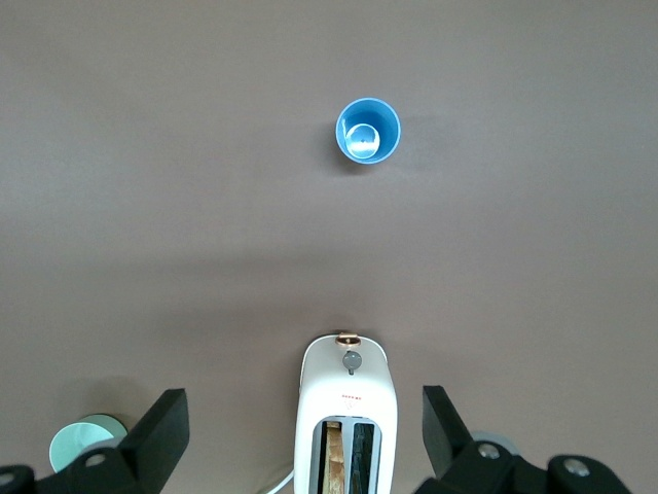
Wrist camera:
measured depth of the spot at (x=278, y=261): 64.2 cm.
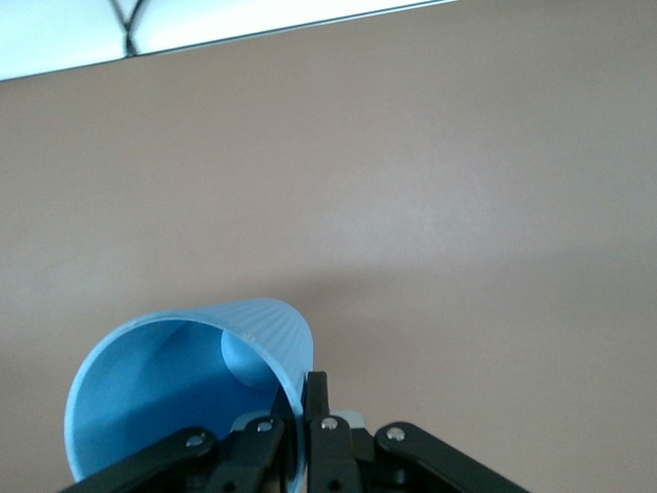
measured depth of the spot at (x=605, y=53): 42.8 cm.
